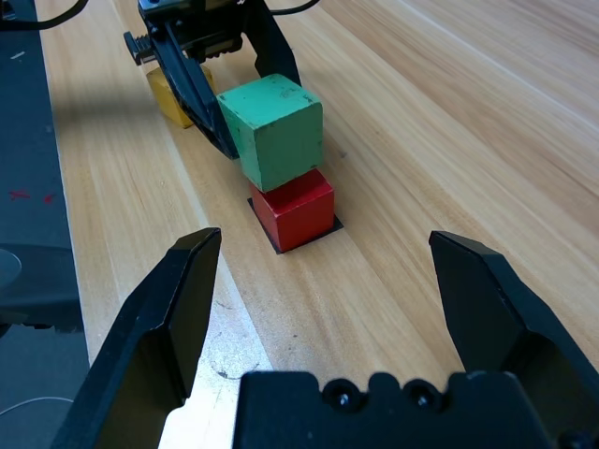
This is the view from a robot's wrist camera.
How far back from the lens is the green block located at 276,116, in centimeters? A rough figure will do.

approx. 17 cm

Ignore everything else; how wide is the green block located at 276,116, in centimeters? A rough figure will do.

approx. 5 cm

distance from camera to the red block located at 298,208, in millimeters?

approx. 213 mm

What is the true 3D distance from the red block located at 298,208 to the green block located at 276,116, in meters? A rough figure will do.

approx. 0.06 m

